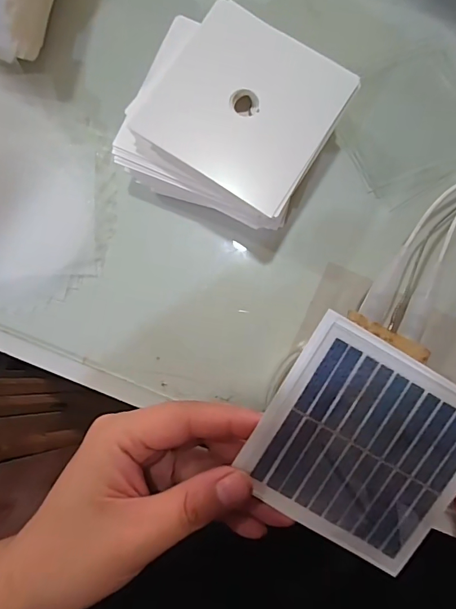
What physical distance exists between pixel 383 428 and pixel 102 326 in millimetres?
194

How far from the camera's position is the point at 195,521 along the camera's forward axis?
0.648ft

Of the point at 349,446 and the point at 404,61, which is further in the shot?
the point at 404,61

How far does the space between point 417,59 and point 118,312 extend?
0.950 ft

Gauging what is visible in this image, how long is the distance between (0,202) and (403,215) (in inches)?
10.79

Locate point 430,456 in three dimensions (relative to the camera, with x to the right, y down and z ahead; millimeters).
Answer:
(94, 69, 198)

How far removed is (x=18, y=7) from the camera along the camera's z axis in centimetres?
25.7

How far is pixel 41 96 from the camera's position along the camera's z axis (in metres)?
0.290

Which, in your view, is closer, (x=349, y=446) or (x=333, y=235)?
(x=349, y=446)

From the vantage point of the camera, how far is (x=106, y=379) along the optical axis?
300 millimetres

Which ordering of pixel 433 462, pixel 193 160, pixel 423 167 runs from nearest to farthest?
pixel 433 462 < pixel 193 160 < pixel 423 167

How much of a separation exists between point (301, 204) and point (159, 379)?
158 mm

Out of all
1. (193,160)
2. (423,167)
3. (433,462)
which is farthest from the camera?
(423,167)

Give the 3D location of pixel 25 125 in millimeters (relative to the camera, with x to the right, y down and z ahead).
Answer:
(-135, -120, 283)

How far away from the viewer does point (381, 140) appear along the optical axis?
0.981 feet

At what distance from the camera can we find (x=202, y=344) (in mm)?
298

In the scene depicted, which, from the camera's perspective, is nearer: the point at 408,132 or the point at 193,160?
the point at 193,160

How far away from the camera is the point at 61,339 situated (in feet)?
0.989

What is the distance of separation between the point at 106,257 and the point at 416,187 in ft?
0.745

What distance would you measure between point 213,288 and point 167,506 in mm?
144

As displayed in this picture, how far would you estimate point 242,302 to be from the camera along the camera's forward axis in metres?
0.298

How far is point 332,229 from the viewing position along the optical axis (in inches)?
11.76

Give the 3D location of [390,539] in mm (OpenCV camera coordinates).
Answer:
(78, 111, 209)
